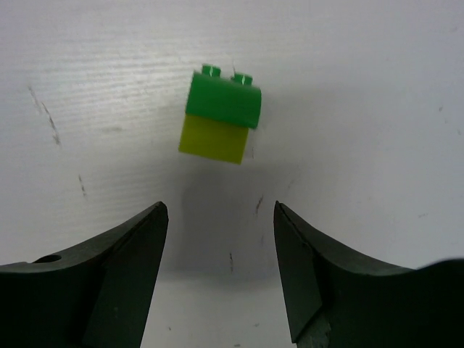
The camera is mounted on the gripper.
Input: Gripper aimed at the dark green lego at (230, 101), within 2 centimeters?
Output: no
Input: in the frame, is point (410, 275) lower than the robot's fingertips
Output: yes
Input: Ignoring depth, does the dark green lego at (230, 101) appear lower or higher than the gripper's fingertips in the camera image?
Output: higher
